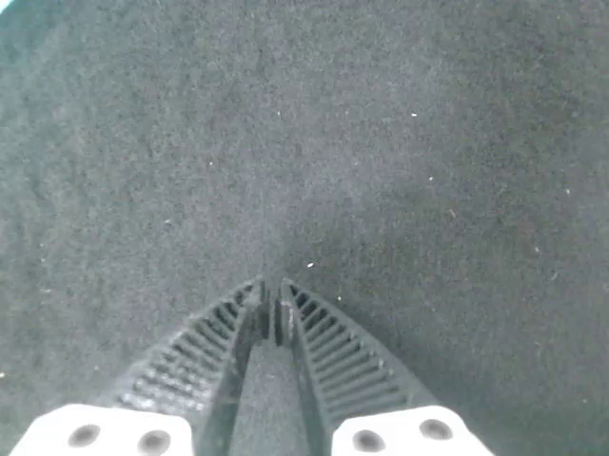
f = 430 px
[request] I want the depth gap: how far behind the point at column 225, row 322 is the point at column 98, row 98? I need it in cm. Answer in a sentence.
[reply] Compared with the point at column 225, row 322, the point at column 98, row 98 is farther from the lens by 3.5 centimeters.
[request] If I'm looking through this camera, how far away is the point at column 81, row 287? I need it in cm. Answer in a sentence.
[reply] The distance from the camera to the point at column 81, row 287 is 14.1 centimeters.
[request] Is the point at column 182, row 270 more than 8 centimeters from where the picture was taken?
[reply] Yes.
